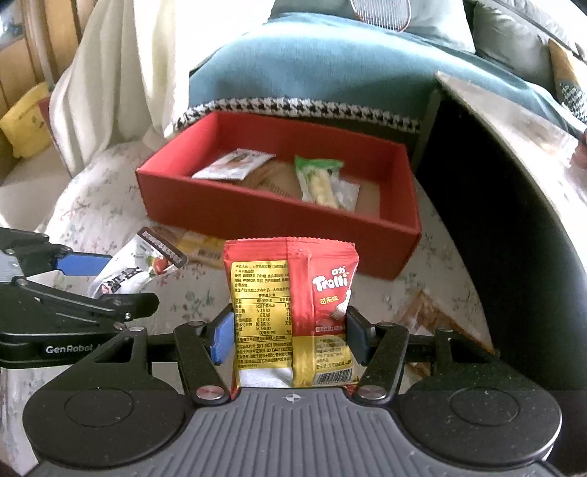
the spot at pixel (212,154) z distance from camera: 38.1 cm
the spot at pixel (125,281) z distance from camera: 17.8 cm
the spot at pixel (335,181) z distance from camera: 32.7 cm
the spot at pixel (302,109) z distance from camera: 32.9 cm
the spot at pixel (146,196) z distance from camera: 25.5 cm
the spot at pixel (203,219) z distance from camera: 25.8 cm
